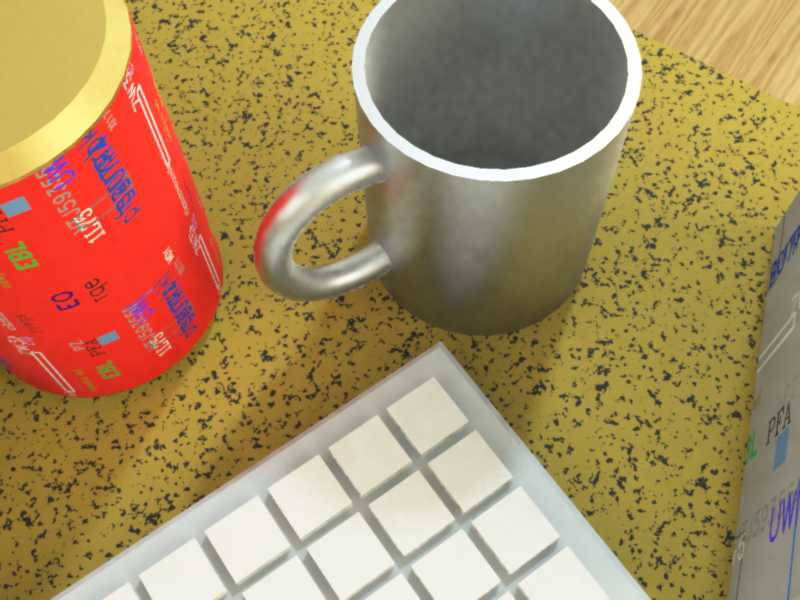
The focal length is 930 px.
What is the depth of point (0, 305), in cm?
21.7
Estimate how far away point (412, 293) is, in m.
0.271
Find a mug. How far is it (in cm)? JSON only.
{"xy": [479, 116], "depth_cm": 29.3}
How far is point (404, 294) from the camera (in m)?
0.276
